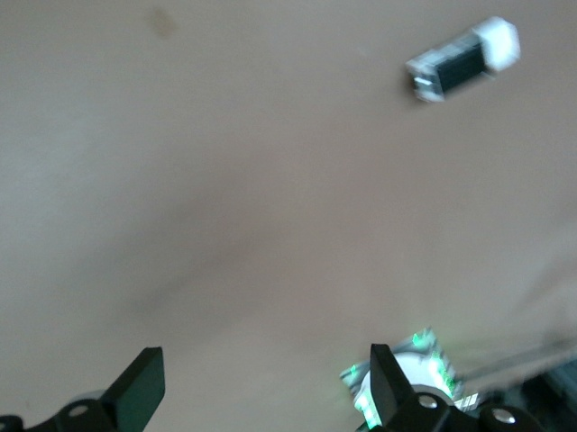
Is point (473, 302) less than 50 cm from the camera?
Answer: No
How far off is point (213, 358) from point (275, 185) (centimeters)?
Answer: 34.6 cm
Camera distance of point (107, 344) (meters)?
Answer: 0.586 m
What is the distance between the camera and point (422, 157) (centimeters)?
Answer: 50.8 cm
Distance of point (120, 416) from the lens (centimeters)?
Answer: 11.5 cm
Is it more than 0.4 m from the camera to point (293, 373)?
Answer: Yes
